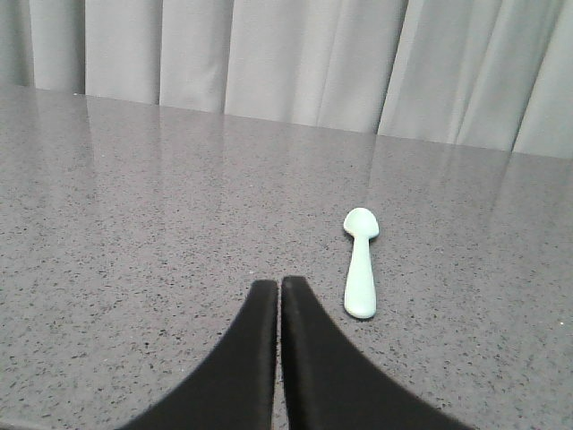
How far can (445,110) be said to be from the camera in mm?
764

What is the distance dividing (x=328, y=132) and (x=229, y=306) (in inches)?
19.92

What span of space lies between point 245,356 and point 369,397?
2.3 centimetres

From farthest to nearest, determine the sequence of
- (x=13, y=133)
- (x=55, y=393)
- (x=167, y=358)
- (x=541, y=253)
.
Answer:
1. (x=13, y=133)
2. (x=541, y=253)
3. (x=167, y=358)
4. (x=55, y=393)

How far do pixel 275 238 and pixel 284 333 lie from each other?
28.9 centimetres

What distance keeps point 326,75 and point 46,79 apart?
0.51 metres

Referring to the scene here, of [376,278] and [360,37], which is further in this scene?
[360,37]

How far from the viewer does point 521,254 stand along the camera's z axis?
0.41 meters

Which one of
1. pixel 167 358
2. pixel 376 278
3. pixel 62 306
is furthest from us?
pixel 376 278

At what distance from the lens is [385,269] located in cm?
36.6

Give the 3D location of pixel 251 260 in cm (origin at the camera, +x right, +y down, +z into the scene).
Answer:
(-1.9, 5.1, 35.7)

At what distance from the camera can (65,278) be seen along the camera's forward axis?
31.2cm

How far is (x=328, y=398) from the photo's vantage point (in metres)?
0.07

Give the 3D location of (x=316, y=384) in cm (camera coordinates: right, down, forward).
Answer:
(0.7, 3.0, 7.1)

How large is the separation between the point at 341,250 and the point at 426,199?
0.19m

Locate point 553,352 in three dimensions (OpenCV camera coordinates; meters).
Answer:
(0.181, 0.101, 0.292)

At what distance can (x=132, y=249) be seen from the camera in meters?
0.35

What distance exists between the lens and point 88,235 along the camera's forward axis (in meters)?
0.37

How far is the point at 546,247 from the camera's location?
433 mm

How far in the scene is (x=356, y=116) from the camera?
776mm

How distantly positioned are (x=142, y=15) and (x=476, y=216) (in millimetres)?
610

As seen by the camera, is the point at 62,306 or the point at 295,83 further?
the point at 295,83

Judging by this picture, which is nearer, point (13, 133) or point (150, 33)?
point (13, 133)
